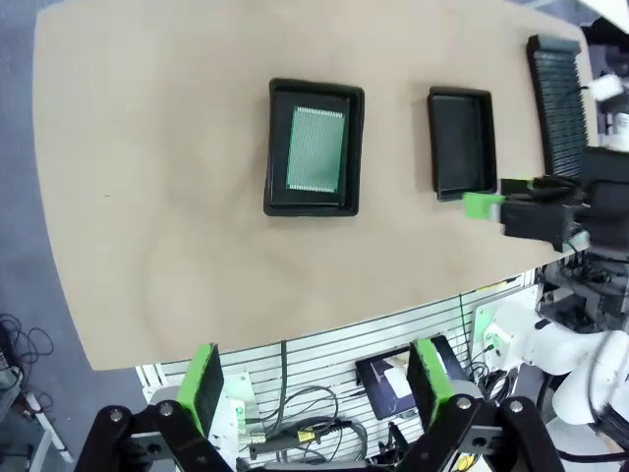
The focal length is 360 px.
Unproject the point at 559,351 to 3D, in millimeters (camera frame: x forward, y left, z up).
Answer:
(657, -573, -259)

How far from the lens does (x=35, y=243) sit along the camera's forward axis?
1.135 meters

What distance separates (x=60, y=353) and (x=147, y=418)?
1.679 m

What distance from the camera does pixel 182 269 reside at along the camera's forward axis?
49.3cm

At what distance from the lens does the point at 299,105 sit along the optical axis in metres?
0.485

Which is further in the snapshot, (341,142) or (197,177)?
(341,142)

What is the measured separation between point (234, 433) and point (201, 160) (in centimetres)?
53.1

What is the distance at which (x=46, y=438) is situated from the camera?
1.246 m

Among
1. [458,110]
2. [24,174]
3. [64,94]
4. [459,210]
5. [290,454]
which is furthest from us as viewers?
[24,174]

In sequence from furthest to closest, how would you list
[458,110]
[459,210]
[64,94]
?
[459,210]
[458,110]
[64,94]

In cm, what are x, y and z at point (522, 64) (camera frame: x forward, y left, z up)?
(57.5, -42.8, 36.3)

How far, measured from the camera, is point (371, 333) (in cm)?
77.3

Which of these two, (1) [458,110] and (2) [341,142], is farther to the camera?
(1) [458,110]

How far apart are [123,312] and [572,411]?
34.99 inches

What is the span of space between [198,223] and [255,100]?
0.632 ft

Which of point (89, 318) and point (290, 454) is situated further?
point (290, 454)

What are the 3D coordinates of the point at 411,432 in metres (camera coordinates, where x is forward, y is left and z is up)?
(0.890, -0.279, -0.552)

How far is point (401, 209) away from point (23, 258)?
148.8 centimetres

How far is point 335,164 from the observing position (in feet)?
1.703

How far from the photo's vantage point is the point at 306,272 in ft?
1.794

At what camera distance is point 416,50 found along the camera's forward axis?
0.514m

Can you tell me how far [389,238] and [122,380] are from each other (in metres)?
1.440

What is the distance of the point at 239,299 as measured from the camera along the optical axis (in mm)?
527
